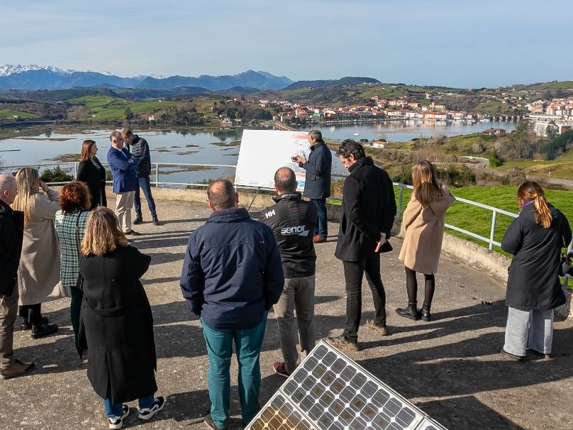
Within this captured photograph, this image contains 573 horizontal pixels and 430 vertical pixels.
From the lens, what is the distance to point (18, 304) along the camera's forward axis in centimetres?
467

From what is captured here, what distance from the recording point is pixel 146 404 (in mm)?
4060

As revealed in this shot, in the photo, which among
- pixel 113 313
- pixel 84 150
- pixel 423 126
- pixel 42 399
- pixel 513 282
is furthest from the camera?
pixel 423 126

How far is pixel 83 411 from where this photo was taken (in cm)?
413

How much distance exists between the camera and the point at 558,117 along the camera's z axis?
81207 mm

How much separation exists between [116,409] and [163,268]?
3.84m

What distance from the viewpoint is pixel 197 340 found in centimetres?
547

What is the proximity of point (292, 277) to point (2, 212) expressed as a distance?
2.57 meters

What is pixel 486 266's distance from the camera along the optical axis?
321 inches

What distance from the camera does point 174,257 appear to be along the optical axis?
320 inches

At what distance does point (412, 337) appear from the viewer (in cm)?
582

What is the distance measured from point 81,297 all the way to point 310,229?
84.4 inches

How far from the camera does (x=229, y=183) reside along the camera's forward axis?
364 cm

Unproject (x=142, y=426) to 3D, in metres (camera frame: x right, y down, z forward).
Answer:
(-1.16, 1.68, 4.00)

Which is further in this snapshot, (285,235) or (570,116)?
(570,116)

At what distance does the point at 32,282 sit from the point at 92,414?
63.3 inches

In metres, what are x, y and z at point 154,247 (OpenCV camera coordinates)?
(-2.30, 0.56, 8.61)

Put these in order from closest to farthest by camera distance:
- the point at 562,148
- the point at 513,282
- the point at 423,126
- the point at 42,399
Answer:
the point at 42,399, the point at 513,282, the point at 562,148, the point at 423,126

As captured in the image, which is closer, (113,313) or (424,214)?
(113,313)

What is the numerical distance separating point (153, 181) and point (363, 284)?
7292mm

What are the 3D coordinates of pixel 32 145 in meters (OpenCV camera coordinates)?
(-24.15, -6.54, 45.32)

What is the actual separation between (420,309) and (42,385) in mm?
4424

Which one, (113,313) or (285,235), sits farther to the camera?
(285,235)
